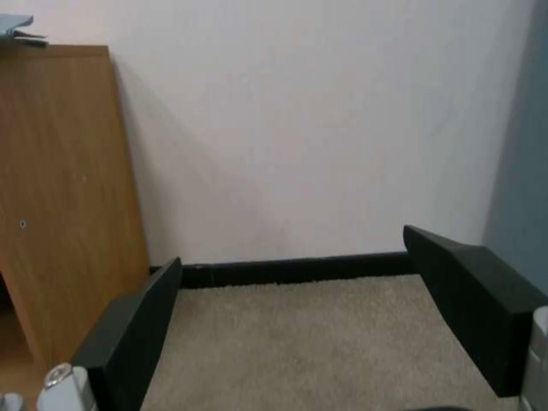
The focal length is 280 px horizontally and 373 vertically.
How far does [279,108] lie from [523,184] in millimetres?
509

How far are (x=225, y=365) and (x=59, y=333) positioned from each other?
277 mm

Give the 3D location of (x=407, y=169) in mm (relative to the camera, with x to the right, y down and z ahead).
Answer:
(302, -63, 631)

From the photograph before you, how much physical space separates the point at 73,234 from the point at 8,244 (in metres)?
0.10

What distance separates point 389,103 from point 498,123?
0.817 ft

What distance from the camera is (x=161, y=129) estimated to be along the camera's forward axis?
1.933ft

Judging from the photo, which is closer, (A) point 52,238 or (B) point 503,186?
(A) point 52,238

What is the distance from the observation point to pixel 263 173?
0.62 metres

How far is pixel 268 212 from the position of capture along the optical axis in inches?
25.75

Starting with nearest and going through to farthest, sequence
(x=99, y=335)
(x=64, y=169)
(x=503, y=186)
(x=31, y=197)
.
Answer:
1. (x=99, y=335)
2. (x=31, y=197)
3. (x=64, y=169)
4. (x=503, y=186)

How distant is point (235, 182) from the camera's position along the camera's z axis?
24.76 inches

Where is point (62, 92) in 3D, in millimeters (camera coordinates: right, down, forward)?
(-318, -128, 409)

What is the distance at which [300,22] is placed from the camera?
53.5 cm

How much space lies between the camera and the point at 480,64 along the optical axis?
56.4 centimetres

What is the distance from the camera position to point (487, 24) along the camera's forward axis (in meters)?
0.54

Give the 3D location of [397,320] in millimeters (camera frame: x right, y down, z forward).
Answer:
(269, 190, 612)

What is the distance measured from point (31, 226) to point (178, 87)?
1.038ft

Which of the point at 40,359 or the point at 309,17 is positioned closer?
the point at 40,359

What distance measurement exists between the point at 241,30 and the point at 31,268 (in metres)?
0.44

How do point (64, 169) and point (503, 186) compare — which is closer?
point (64, 169)

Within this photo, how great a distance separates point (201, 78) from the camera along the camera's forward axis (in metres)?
0.56

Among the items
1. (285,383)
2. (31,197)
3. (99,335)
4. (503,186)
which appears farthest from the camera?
(503,186)

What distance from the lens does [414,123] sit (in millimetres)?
598
